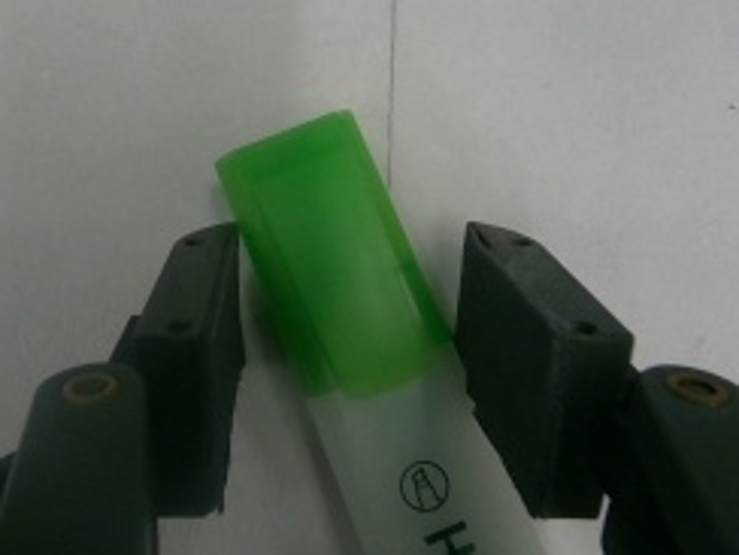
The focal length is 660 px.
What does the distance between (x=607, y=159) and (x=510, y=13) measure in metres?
0.031

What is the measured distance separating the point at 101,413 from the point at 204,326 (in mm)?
13

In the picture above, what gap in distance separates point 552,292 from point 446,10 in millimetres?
64

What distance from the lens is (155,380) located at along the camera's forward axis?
0.216 ft

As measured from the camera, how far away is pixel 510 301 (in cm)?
7.7

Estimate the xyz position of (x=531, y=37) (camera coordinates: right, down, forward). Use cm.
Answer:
(2.8, -4.2, 11.7)

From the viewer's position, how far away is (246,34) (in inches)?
4.39

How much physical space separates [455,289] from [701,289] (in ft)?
0.135

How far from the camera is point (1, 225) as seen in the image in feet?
0.341

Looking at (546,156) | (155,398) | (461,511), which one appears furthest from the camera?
(546,156)

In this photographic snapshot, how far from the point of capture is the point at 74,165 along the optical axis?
0.106 meters

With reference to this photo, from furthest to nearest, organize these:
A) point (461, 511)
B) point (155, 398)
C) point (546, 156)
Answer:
point (546, 156), point (461, 511), point (155, 398)

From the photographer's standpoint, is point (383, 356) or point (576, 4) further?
point (576, 4)

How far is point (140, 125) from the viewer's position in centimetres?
10.8

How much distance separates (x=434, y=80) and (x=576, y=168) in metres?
0.029

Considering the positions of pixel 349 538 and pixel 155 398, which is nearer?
pixel 155 398

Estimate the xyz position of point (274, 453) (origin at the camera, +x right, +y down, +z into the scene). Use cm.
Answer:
(-1.6, 2.8, 10.6)

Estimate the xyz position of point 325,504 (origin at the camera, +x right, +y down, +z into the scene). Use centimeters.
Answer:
(-0.7, 3.6, 10.6)

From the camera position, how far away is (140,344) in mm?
65

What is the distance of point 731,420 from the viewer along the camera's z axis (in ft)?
0.214

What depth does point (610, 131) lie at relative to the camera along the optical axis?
118 mm

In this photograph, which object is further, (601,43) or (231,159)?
(601,43)
